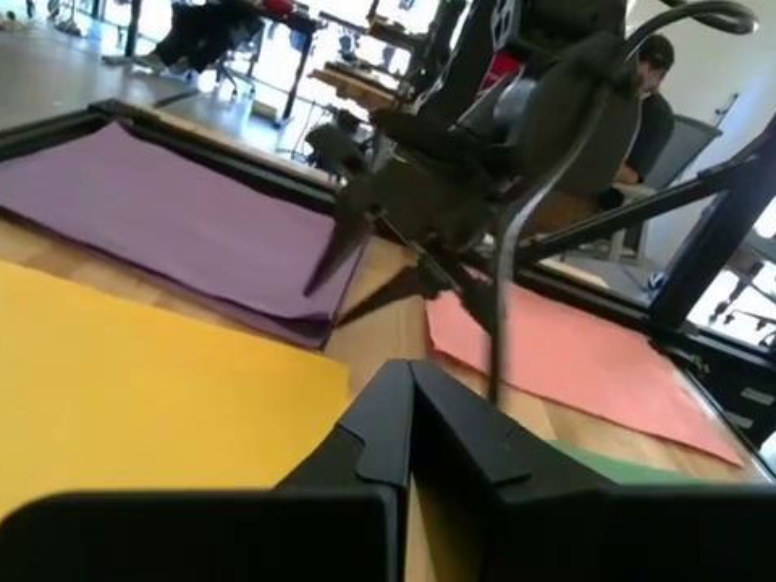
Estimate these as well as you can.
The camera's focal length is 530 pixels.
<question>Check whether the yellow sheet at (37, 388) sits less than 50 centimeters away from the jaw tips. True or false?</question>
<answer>True.</answer>
